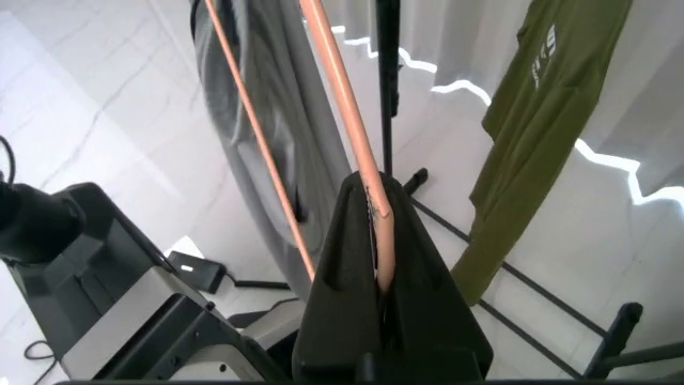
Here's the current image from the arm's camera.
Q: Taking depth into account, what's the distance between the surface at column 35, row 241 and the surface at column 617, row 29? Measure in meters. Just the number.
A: 0.627
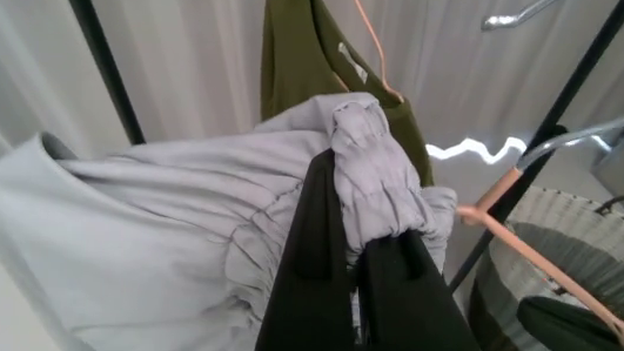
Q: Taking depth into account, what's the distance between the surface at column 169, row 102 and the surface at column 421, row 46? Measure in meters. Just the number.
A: 0.856
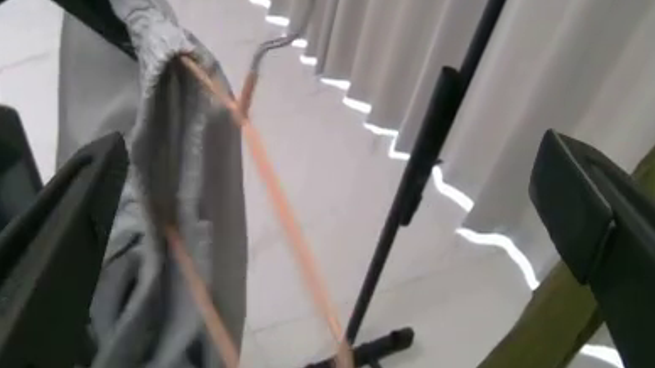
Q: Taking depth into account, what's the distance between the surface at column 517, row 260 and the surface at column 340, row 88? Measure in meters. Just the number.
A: 0.925
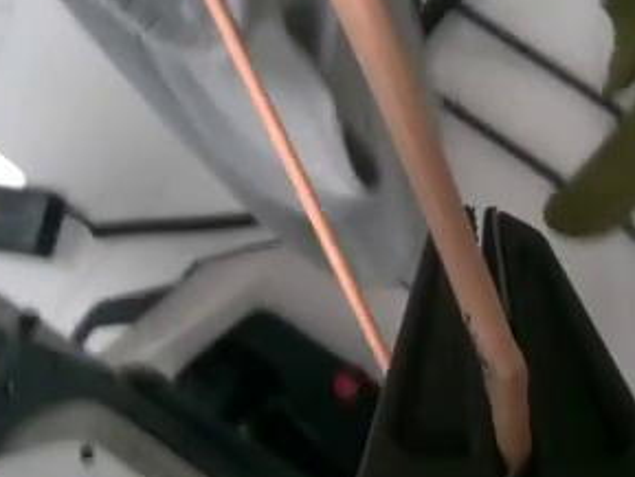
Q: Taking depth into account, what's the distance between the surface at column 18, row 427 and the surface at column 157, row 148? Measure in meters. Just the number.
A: 0.797
